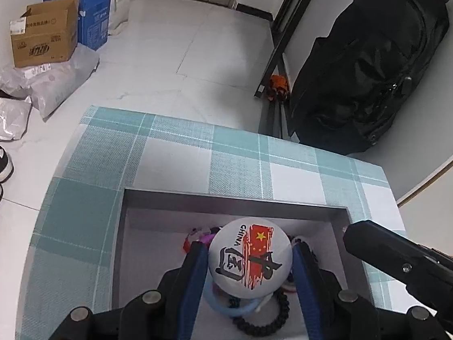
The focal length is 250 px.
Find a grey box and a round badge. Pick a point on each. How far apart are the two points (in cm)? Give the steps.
Grey box: at (155, 222), depth ≈ 18.5 cm
Round badge: at (249, 255), depth ≈ 11.1 cm
Gap in the image plane ≈ 7.3 cm
Depth gap = 18.5 - 11.1 = 7.4 cm
Distance = √(gap in the image plane² + depth gap²) = √(7.3² + 7.4²) = 10.4 cm
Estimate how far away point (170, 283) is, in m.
0.087
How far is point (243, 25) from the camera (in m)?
1.673
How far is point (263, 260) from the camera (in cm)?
11.1
